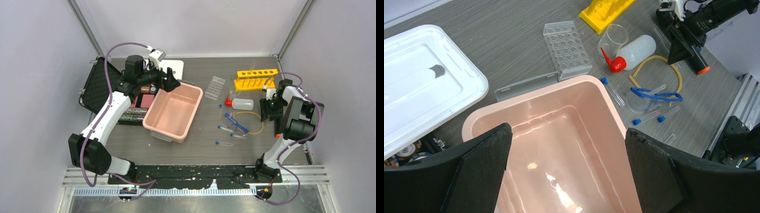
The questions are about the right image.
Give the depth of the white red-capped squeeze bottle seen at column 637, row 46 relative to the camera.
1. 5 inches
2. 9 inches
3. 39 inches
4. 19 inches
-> 4.
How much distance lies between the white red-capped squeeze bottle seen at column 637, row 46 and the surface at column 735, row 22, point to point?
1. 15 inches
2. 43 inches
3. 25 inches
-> 1.
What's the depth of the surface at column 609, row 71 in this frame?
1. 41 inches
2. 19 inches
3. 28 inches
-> 2.
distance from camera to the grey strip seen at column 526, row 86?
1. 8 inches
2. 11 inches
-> 2.
